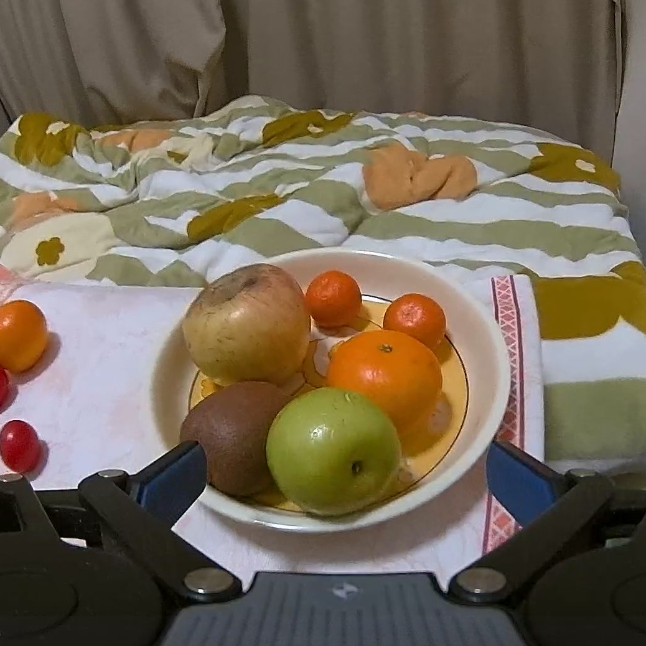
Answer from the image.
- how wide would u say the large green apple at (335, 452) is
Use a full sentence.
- The large green apple at (335, 452) has a width of 52 mm.
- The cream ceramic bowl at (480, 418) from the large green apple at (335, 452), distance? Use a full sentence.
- Taking depth into account, the cream ceramic bowl at (480, 418) and the large green apple at (335, 452) are 87 mm apart.
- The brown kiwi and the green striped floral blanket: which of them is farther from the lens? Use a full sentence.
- Looking at the brown kiwi and the green striped floral blanket, the one further back is the green striped floral blanket.
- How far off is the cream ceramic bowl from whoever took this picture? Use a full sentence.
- In this image, the depth of the cream ceramic bowl is roughly 220 mm.
